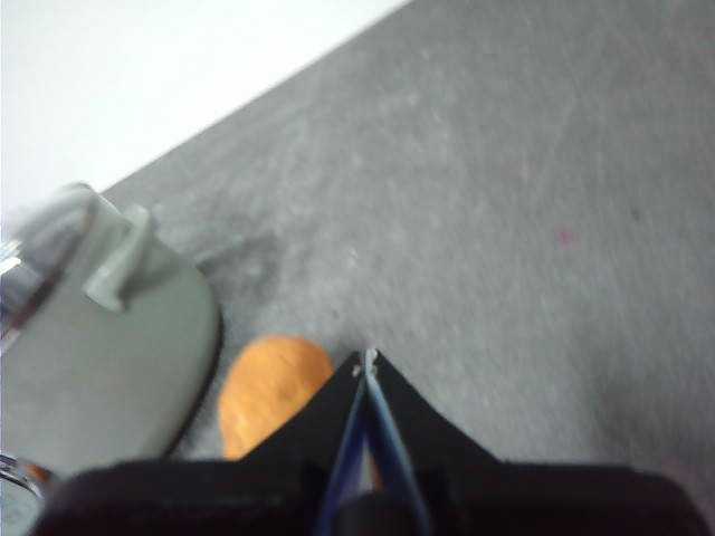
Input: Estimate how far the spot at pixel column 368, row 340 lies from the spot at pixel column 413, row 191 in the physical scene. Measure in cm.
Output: ~14 centimeters
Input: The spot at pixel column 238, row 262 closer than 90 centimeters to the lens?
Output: Yep
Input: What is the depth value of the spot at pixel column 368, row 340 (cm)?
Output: ~32 centimeters
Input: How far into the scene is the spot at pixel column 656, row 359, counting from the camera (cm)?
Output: ~22 centimeters
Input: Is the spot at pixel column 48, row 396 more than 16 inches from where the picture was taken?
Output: Nope
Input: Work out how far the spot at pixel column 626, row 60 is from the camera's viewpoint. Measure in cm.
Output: ~36 centimeters
